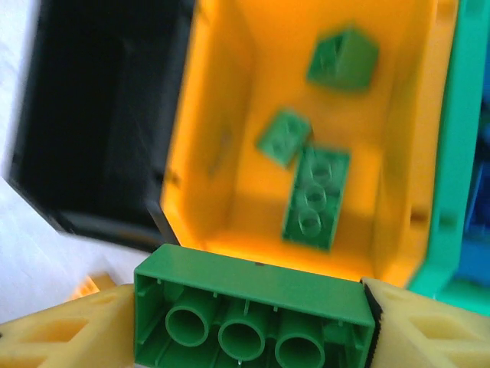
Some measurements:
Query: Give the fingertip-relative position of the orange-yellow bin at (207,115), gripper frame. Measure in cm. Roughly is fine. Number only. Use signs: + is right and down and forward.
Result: [-2, -3, +10]
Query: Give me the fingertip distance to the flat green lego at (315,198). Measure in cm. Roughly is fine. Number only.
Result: 11
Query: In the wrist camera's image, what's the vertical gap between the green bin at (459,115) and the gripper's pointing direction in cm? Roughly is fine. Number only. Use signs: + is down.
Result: -4
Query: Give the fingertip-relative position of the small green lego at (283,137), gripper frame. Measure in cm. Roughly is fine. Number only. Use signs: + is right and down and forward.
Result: [+2, -1, +12]
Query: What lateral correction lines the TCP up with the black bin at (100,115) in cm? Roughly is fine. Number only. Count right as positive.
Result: -12
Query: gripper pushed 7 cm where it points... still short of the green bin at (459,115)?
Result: no
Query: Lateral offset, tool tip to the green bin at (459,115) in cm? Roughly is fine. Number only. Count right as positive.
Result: +9
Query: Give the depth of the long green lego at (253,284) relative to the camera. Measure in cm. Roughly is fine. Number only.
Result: 8
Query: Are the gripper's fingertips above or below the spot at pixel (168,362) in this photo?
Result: above
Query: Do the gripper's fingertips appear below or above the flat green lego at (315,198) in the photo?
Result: below
